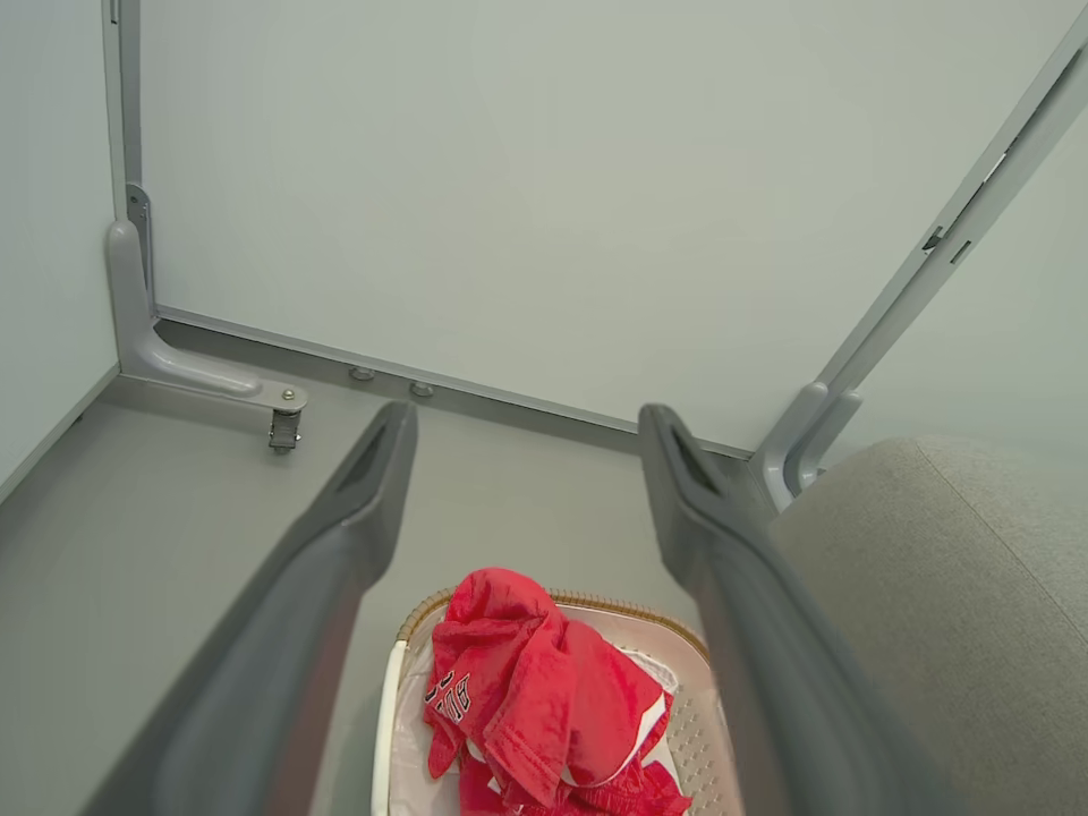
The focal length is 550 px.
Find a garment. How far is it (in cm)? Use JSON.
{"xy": [547, 712], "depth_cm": 34.0}
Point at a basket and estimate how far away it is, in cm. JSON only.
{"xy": [638, 630], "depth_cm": 54.8}
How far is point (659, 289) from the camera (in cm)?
77.3
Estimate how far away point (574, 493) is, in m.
0.87
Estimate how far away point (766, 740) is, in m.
0.06
